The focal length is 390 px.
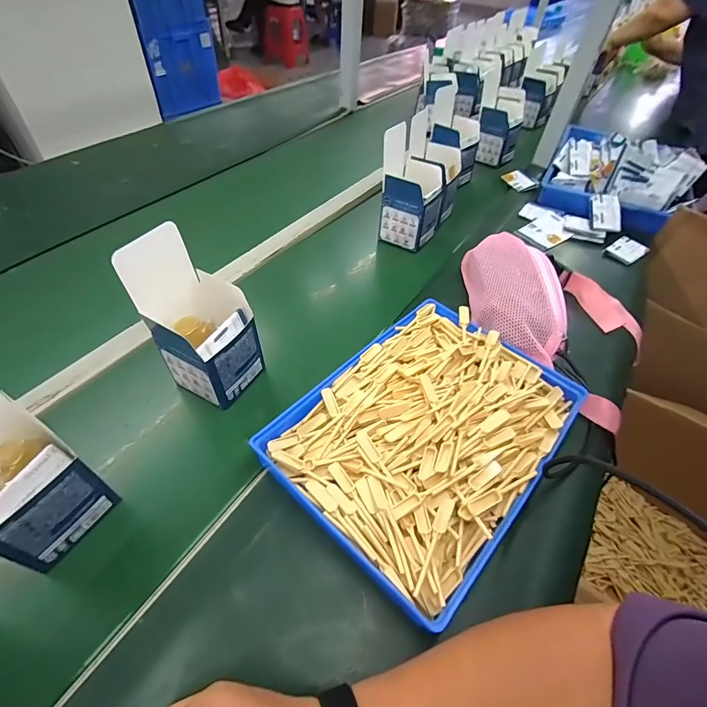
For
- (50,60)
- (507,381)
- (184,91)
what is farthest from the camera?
(184,91)

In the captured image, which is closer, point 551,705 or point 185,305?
point 551,705

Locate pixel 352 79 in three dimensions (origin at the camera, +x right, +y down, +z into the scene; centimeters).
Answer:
(-0.3, -78.4, 110.3)

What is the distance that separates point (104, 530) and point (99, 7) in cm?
230.9

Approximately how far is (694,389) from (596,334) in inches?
19.04

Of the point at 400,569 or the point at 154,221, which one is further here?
the point at 154,221

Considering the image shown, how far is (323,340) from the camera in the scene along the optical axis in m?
1.660

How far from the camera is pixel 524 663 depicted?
26.2cm

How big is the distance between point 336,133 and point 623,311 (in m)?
0.986

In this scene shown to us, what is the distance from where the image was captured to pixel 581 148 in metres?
0.843

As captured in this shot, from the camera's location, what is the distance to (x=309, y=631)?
0.327 metres

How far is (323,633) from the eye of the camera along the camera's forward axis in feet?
1.072

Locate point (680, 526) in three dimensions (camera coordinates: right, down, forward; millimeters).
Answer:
(696, 367, 822)

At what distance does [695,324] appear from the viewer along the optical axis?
0.795 meters

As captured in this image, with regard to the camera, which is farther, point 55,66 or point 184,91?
point 184,91

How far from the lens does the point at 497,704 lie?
250 mm

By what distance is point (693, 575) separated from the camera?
75.4 centimetres

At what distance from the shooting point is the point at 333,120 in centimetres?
117.1

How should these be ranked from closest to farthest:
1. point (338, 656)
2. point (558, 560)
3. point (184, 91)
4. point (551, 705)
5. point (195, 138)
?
point (551, 705)
point (338, 656)
point (558, 560)
point (195, 138)
point (184, 91)

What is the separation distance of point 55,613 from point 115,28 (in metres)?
2.380

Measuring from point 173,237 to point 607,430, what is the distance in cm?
54.2

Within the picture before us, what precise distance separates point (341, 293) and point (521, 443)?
1.244 m

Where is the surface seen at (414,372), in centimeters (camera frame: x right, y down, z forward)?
(7.2, 2.3, 46.0)
